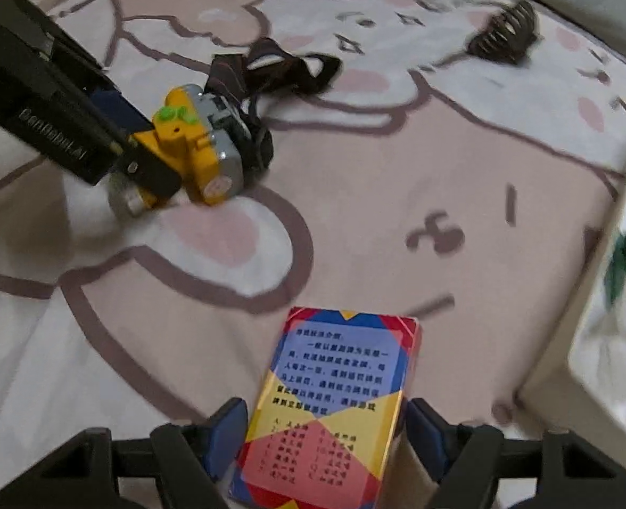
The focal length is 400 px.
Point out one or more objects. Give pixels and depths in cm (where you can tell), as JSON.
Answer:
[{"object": "white tray", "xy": [583, 344]}, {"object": "glossy card box", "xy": [327, 413], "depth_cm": 12.6}, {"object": "bedsheet", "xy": [375, 179], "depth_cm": 24.2}]

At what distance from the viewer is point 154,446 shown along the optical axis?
3.07 inches

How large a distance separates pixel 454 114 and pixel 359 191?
0.394 ft

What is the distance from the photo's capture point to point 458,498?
55 mm

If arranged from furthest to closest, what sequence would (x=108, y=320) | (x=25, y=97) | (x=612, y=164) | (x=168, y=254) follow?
(x=612, y=164)
(x=168, y=254)
(x=108, y=320)
(x=25, y=97)

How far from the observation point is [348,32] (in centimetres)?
36.3

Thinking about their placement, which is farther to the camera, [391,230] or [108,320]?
[391,230]

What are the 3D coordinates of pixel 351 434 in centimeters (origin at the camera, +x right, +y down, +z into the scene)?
(1.2, 5.9, 12.0)

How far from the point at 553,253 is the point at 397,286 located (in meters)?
0.106

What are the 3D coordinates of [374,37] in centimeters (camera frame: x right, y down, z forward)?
(5.9, -22.2, 35.6)

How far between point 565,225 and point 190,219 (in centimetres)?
23.7

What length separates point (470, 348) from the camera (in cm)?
18.3

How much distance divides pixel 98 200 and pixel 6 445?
0.158m

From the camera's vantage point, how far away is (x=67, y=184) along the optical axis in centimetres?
23.8

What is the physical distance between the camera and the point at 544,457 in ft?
0.212

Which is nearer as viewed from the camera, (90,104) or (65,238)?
(90,104)

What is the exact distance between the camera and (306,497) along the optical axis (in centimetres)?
11.0

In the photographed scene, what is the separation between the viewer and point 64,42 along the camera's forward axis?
17.3 cm
